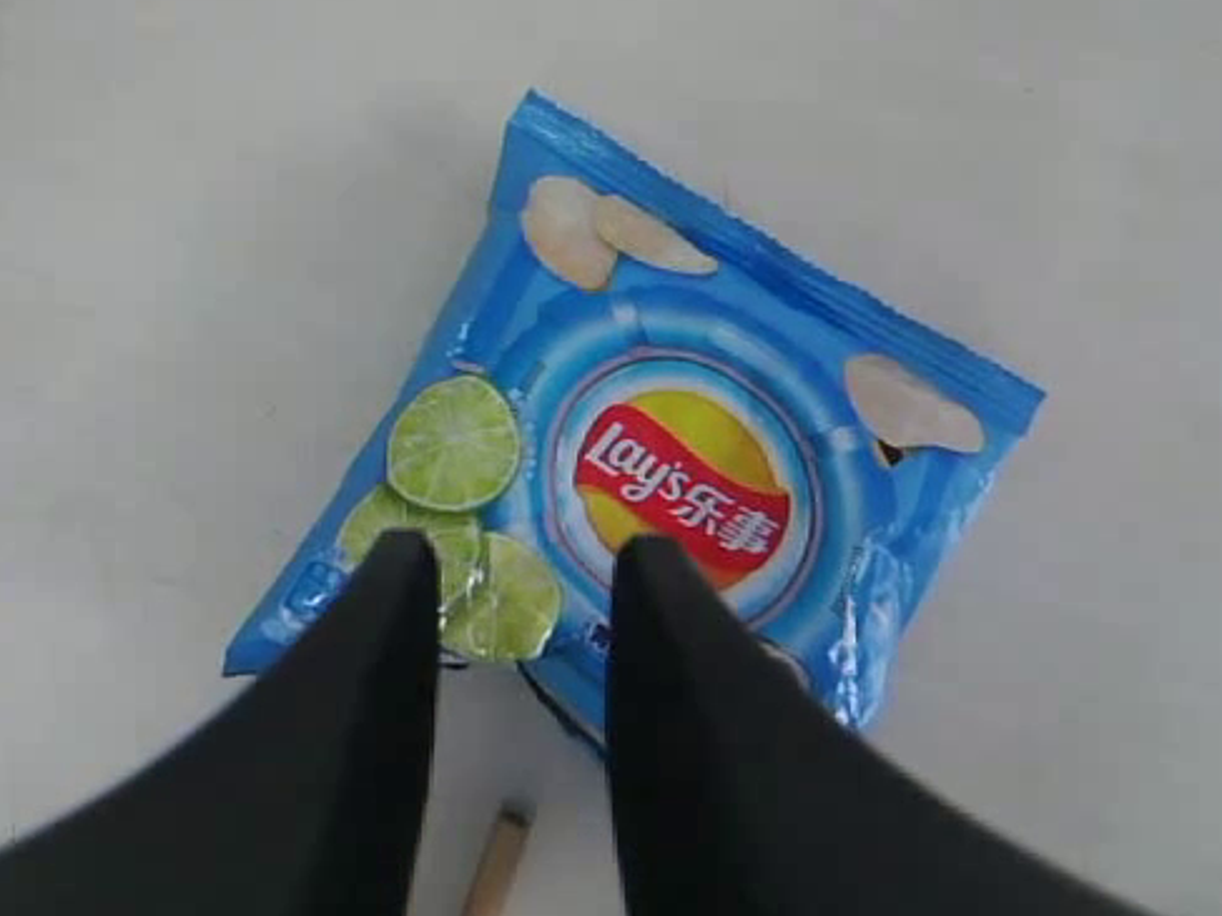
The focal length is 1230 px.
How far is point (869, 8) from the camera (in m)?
0.300
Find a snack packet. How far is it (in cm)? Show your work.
Pixel: (633, 367)
Edge pixels: (401, 393), (890, 655)
Span in the image = √((890 - 401)² + (655 - 393)²) = 555 px
True span ≈ 11.1 cm
Distance = focal length × true span / span in the image = 1230 × 11.1 / 555 = 24.6 cm
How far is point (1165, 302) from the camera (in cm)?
30.0
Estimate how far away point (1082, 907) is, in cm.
6.1
